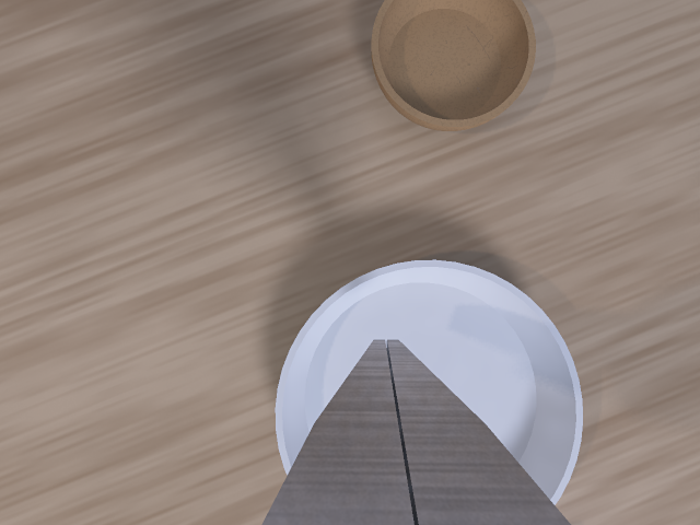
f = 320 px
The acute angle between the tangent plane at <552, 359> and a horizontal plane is 66°.
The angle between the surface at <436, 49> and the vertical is 90°.
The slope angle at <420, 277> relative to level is 62°.
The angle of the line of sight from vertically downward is 1°.
